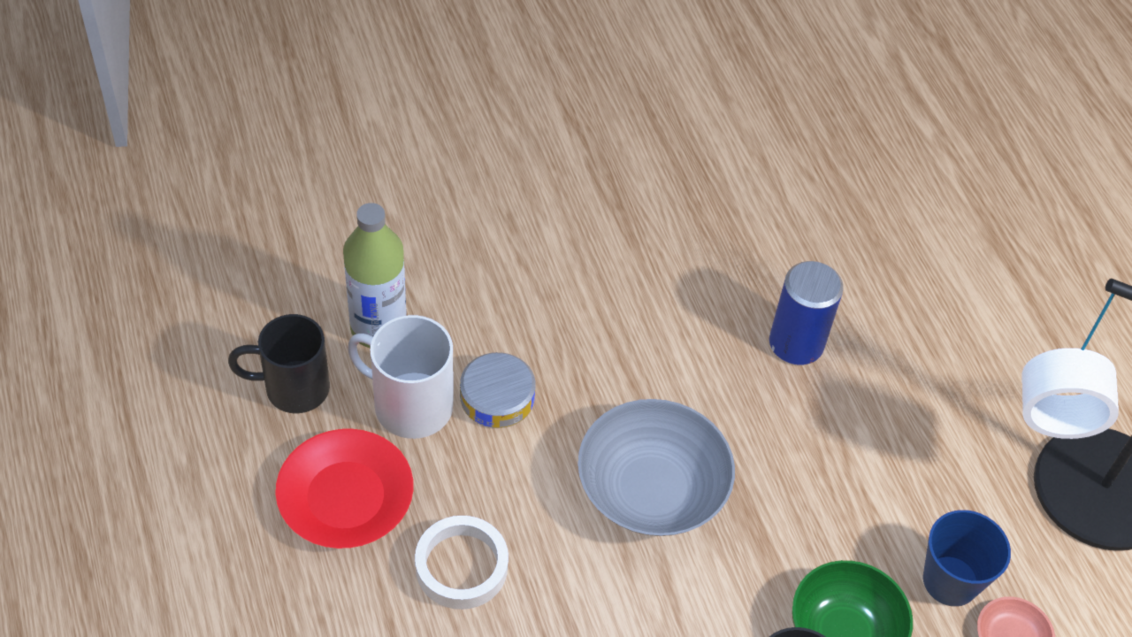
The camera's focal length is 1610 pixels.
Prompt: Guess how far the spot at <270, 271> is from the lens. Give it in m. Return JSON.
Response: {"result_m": 1.92}

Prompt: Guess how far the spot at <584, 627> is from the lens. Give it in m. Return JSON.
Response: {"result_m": 1.67}

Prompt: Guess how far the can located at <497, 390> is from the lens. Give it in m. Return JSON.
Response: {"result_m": 1.80}

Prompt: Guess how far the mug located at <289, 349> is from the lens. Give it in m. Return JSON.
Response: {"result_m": 1.82}

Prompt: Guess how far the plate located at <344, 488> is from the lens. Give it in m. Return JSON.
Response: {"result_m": 1.75}

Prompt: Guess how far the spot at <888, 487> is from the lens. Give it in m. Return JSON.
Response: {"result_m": 1.79}

